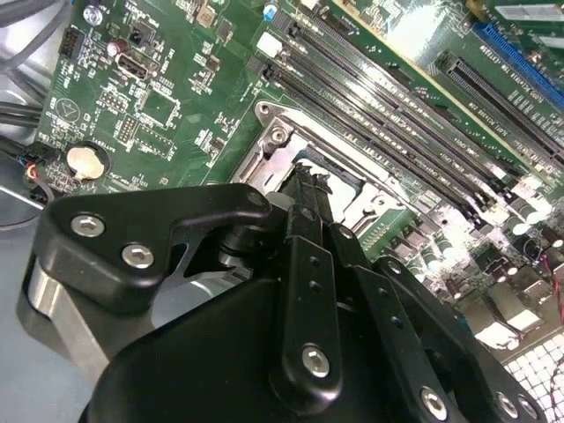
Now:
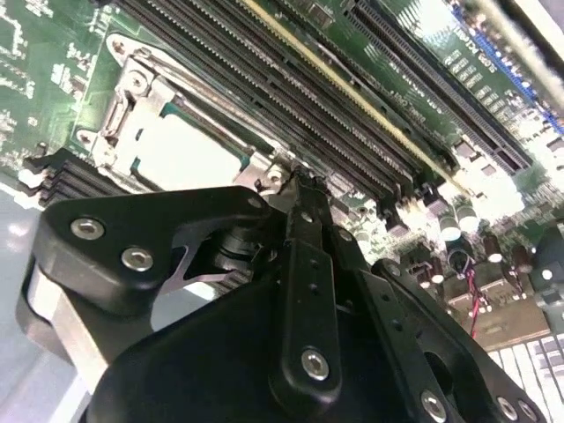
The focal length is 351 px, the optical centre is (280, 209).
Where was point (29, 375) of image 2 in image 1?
hidden
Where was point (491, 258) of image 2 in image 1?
[555, 244]
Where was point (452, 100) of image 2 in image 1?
[521, 122]
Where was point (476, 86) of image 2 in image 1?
[530, 113]
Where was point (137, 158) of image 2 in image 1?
hidden
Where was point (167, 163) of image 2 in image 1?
hidden
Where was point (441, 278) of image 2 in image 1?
[515, 269]
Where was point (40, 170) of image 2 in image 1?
hidden
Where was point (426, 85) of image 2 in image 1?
[502, 114]
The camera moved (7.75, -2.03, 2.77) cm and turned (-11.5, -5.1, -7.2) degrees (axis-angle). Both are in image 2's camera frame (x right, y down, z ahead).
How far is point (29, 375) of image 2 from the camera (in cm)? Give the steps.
In image 1: hidden, so can't triangulate
Depth by eye ≈ 16.1 cm
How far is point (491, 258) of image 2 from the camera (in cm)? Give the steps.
In image 1: (555, 244)
Lens distortion: small
Corrected for the turn = (555, 244) rotated by (11.5, 5.1, 7.2) degrees = (603, 212)
Disparity in x = 603 - 491 = 112 px
Pixels from centre = 603 - 280 = 323 px
Depth = (focal length × move right - pixels from centre × move ahead) / disparity = (351 × 7.75 - 323 × 2.77) / 112 = (2720.25 - 894.71) / 112 = 1825.54 / 112 = 16.3 cm
